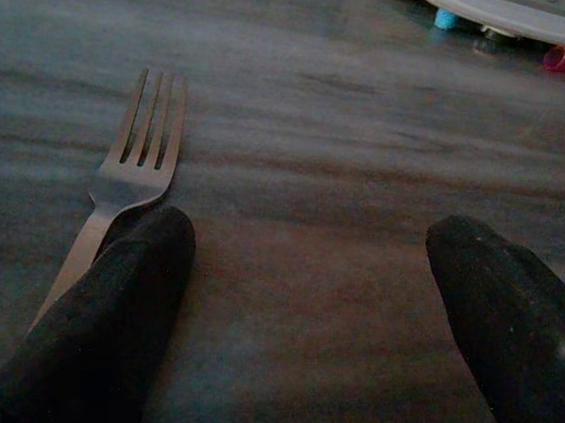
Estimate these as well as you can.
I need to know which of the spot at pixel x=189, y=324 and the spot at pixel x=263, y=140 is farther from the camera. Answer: My answer is the spot at pixel x=263, y=140.
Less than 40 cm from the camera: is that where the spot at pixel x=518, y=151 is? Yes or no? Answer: Yes.
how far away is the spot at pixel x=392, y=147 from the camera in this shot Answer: About 15 cm.
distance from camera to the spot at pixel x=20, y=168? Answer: The camera is 11 cm from the spot at pixel x=20, y=168.
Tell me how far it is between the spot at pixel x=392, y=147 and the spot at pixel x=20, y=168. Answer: Estimated: 14 cm.
